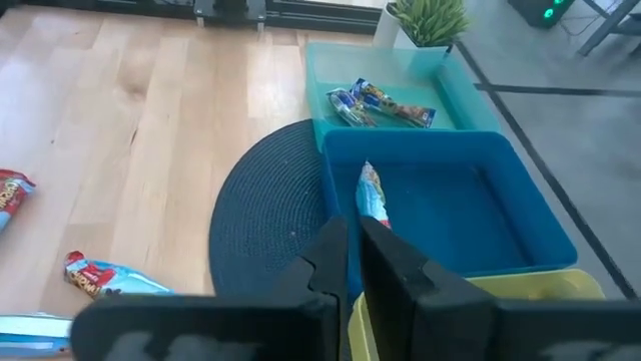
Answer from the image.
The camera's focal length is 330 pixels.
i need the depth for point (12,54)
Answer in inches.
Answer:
The depth is 18.6 in.
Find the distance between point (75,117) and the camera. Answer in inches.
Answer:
Maybe 16.7 in.
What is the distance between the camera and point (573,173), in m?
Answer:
Looks like 1.985 m.
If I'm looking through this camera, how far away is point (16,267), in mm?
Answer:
307 mm or so.
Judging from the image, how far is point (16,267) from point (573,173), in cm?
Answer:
Just about 251.5 cm.
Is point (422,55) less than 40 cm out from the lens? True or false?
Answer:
False
